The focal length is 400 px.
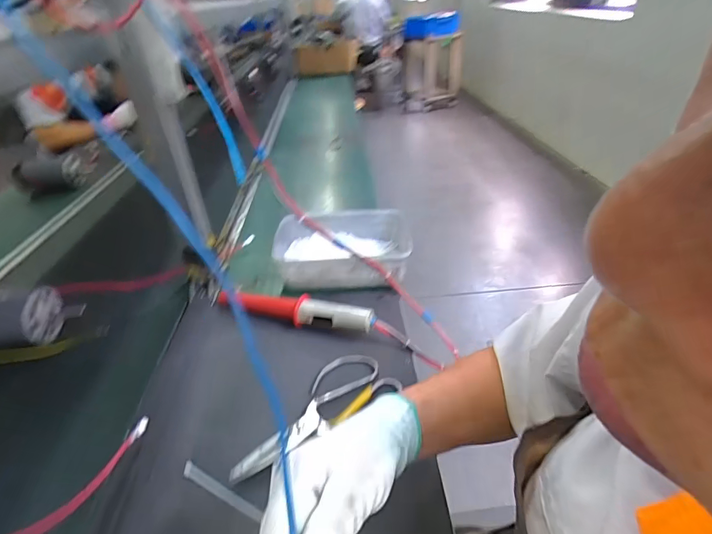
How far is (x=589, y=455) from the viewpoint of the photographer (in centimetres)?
23.3

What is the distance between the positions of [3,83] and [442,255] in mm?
1907

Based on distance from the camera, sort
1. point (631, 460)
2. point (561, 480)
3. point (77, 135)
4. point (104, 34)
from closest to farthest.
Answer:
point (631, 460)
point (561, 480)
point (104, 34)
point (77, 135)

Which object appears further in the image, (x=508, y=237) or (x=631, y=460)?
(x=508, y=237)

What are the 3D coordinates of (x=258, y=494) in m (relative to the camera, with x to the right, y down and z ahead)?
(-0.095, 0.222, 0.399)

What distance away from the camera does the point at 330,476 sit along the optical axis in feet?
0.837

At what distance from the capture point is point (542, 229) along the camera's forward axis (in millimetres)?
2179

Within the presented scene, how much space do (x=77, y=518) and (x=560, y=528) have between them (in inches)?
16.38

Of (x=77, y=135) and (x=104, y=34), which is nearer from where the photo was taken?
(x=104, y=34)

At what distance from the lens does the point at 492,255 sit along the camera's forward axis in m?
2.014

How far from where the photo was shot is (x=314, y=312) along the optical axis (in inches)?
22.24

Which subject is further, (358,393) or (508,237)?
(508,237)

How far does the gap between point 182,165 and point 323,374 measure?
36.5 centimetres

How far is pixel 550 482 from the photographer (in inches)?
9.79

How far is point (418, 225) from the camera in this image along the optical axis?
1.897 meters

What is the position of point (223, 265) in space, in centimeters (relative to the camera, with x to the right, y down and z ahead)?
(-23.3, -0.2, 69.8)

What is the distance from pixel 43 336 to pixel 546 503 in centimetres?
67.4

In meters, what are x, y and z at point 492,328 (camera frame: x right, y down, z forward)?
(0.528, 0.238, 1.589)

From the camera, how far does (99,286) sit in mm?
694

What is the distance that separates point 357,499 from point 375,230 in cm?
54.9

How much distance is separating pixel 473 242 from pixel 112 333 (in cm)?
178.8

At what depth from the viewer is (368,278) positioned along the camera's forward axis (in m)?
0.638

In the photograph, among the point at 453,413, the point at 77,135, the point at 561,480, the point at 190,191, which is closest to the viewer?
the point at 561,480
